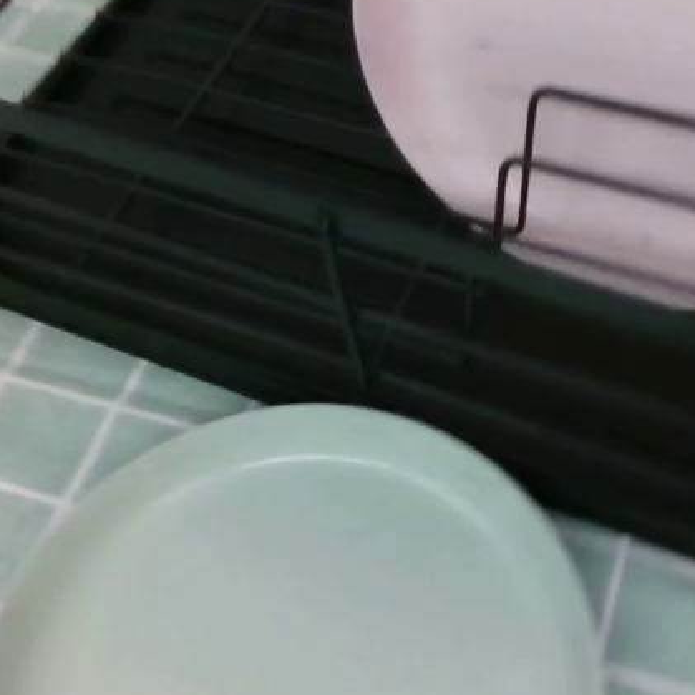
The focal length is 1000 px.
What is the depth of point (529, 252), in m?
0.399
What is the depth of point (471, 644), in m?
0.337
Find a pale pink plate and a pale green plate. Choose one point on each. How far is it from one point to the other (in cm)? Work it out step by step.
Pale pink plate: at (674, 80), depth: about 34.8 cm
Pale green plate: at (276, 578), depth: about 35.5 cm
Offset in the image plane: about 22.3 cm
Depth offset = 35.5 - 34.8 = 0.7 cm
Straight-line distance = sqrt(offset in the image plane^2 + depth offset^2) = sqrt(22.3^2 + 0.7^2) = 22.3 cm
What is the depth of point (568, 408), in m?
0.369
